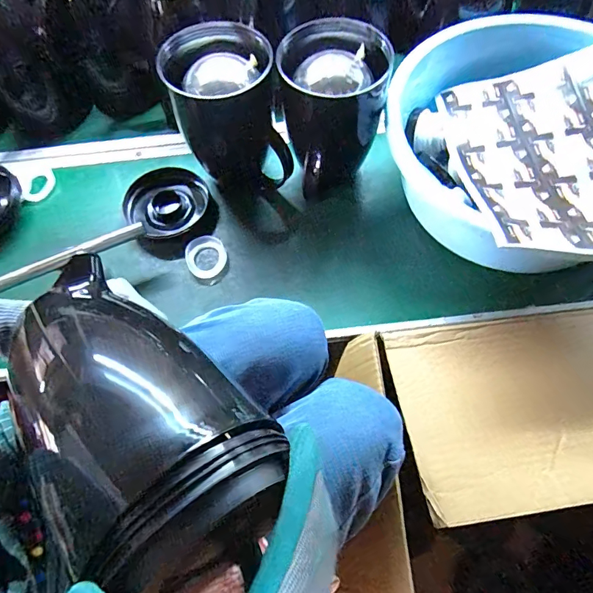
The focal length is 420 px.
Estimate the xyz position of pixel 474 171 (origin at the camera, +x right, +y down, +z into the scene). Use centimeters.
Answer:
(22.1, -15.5, 52.0)

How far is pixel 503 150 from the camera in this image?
0.535 metres

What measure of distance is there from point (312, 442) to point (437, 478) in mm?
250

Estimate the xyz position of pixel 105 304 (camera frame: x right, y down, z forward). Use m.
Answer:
(-0.140, 0.006, 0.307)

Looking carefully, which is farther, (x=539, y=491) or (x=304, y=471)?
(x=539, y=491)

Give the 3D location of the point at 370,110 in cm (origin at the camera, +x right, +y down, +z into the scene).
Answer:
(9.2, -23.1, 52.2)

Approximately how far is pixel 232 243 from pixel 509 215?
13.59 inches

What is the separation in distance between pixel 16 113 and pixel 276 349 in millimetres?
674

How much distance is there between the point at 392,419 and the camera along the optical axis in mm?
373

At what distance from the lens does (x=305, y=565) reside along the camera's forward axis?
0.195 metres

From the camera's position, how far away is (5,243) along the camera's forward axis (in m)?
0.609

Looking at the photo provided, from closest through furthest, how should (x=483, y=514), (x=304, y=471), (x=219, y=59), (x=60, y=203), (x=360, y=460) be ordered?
(x=304, y=471) → (x=360, y=460) → (x=483, y=514) → (x=219, y=59) → (x=60, y=203)

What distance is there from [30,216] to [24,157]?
0.118 meters

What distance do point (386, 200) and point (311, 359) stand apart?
0.981ft

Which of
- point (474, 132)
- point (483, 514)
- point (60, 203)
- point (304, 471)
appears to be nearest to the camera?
point (304, 471)

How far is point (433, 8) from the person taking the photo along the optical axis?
0.607 metres

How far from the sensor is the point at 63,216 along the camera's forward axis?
0.623 meters

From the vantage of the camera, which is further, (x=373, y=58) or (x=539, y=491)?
(x=373, y=58)

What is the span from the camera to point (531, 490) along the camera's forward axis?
1.346 feet

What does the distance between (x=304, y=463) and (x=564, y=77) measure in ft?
2.061

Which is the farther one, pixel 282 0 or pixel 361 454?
pixel 282 0

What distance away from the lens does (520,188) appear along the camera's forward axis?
19.12 inches

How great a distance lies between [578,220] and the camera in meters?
0.442
